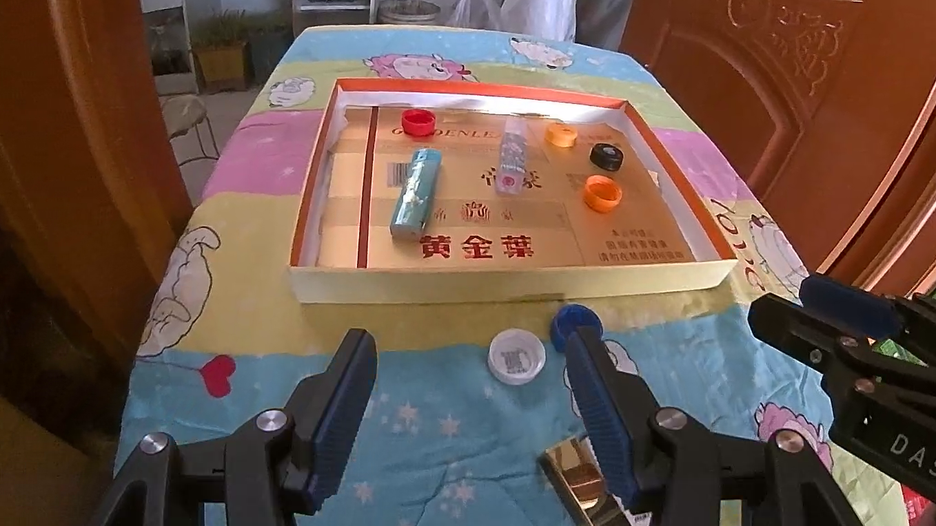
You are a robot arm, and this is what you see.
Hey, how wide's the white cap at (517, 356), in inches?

Maybe 1.2 inches.

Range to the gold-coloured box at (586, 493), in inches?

6.4 inches, roughly.

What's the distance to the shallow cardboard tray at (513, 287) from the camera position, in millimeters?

I'd estimate 242 millimeters.

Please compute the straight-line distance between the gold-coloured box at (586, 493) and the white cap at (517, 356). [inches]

Approximately 3.3 inches.

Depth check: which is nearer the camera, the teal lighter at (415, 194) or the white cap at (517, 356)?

It's the white cap.

